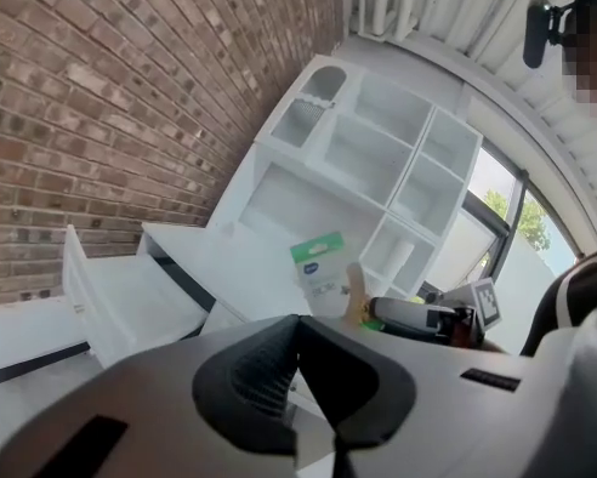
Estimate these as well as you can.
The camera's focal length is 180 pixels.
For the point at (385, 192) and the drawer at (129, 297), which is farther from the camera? That's the point at (385, 192).
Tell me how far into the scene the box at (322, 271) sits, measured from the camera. Depth: 199 millimeters.
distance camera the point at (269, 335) I'd estimate 84 millimeters.
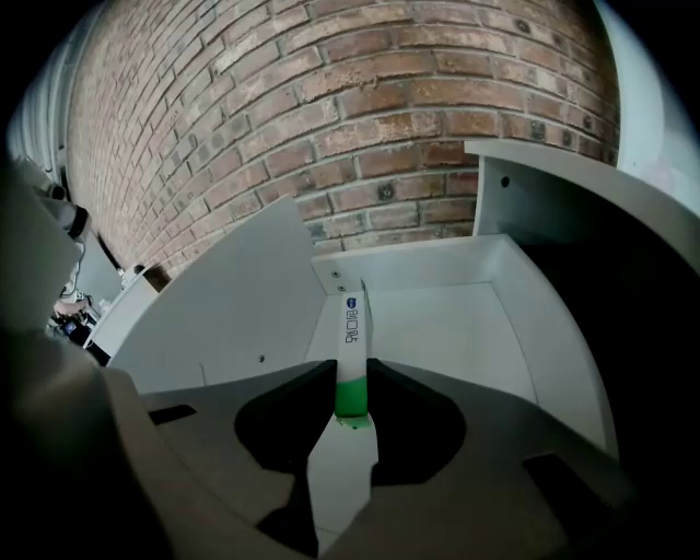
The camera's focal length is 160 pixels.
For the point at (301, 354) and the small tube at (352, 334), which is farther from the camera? That's the point at (301, 354).
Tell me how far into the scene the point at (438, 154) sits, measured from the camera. Depth: 245 millimeters.
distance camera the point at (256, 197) I'd estimate 355 millimeters.
